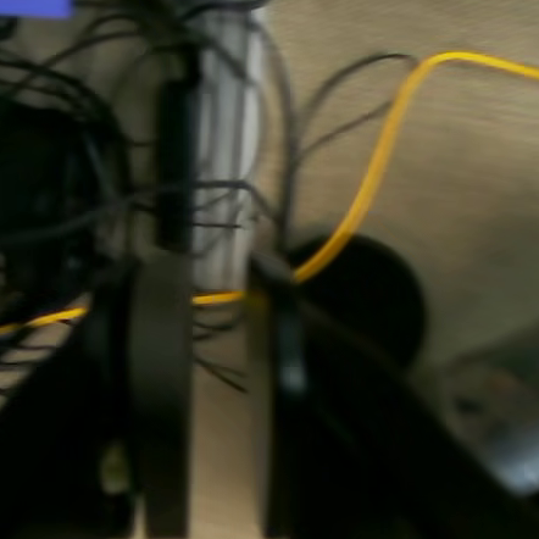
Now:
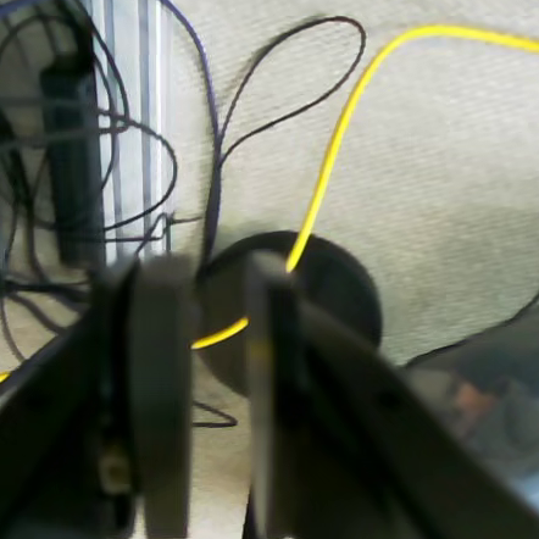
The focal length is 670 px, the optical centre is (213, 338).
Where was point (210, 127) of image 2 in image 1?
[286, 141]
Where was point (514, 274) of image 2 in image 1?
out of view
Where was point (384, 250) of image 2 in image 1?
[430, 253]
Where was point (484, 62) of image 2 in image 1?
[511, 92]
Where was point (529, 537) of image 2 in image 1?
on the gripper
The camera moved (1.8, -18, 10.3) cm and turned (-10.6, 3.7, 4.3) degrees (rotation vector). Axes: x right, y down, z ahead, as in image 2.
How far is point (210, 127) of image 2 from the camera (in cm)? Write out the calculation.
In image 1: (286, 141)
Lens distortion: small
With the camera's turn undone = (286, 141) rotated by (10.6, -3.7, -4.3) degrees = (225, -6)
Parallax in y = -6 - 127 = -133 px
Pixels from centre = -6 - 338 = -344 px
Depth = (focal length * move down - pixels from centre * move ahead) / parallax = (670 * (-18) - (-344) * 10.3) / (-133) = (-12060 - (-3543.2)) / (-133) = -8516.8 / (-133) = 64.0 cm
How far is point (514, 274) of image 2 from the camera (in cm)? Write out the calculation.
In image 1: out of view, so can't triangulate
Estimated depth ≈ 68.6 cm
